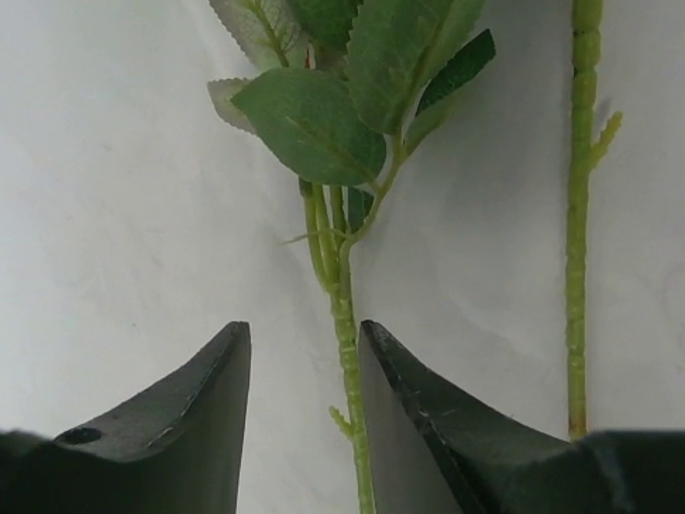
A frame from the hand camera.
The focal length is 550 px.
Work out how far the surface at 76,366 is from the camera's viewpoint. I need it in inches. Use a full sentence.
The distance between the lens and the surface at 76,366 is 9.6 in.
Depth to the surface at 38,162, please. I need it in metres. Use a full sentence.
In camera coordinates, the surface at 38,162 has a depth of 0.234 m.
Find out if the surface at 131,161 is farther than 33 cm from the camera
No
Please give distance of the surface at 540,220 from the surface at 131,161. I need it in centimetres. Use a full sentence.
The actual distance between the surface at 540,220 and the surface at 131,161 is close to 15.3 cm.
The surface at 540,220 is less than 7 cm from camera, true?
No
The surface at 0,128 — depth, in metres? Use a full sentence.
The estimated depth of the surface at 0,128 from the camera is 0.240 m.
